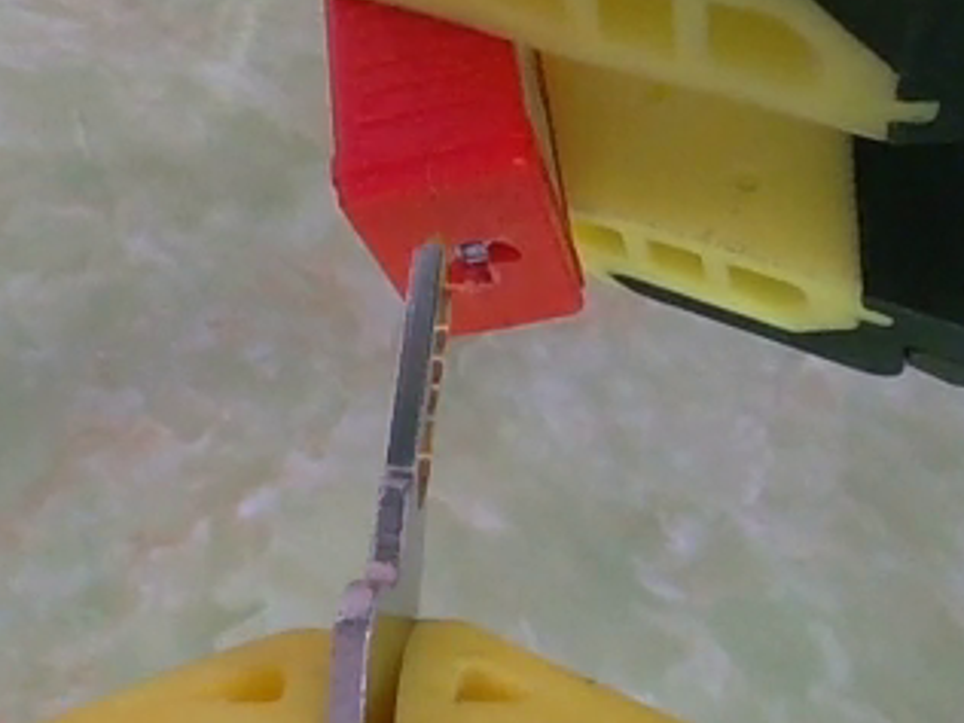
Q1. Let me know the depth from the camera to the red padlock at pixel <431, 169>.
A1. Roughly 0.119 m from the viewpoint.

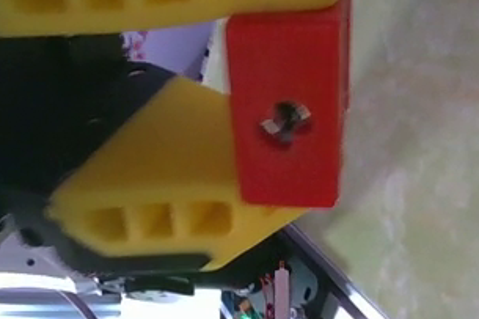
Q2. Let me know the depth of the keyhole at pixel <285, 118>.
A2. Roughly 0.114 m from the viewpoint.

